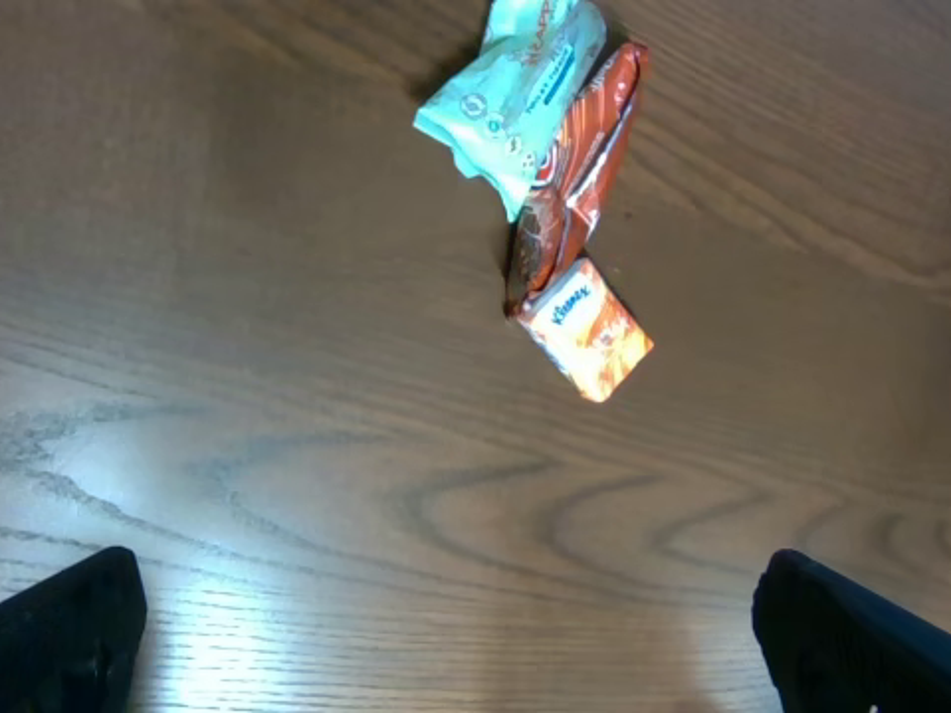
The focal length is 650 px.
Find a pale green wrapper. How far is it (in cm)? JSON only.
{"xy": [492, 115], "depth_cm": 33.6}
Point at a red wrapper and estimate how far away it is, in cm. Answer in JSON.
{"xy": [585, 157], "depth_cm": 36.4}
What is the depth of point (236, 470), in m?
0.348
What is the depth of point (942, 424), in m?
0.549
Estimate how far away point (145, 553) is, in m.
0.337
